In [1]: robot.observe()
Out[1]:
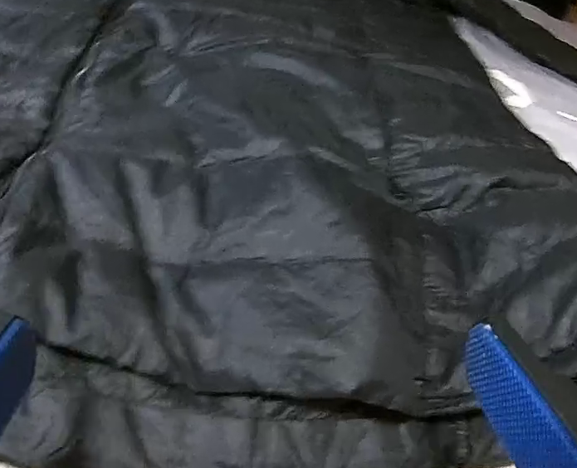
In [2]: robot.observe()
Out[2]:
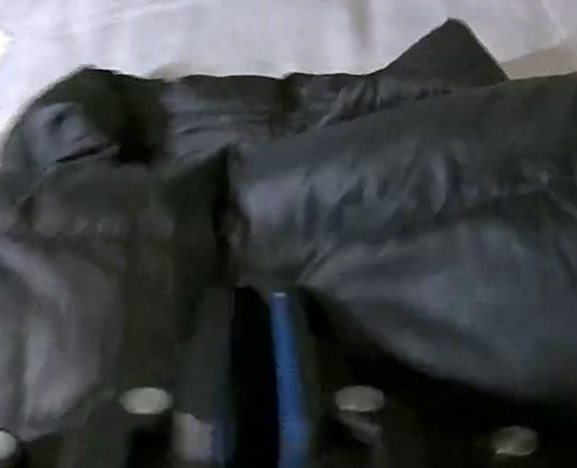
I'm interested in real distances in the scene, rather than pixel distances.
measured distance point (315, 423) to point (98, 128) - 12.1 cm
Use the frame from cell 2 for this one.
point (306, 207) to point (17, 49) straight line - 23.0 cm
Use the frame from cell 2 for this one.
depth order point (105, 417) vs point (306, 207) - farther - point (306, 207)
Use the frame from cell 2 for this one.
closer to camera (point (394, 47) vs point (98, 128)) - point (98, 128)
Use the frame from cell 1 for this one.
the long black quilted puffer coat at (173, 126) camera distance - 22.6 cm
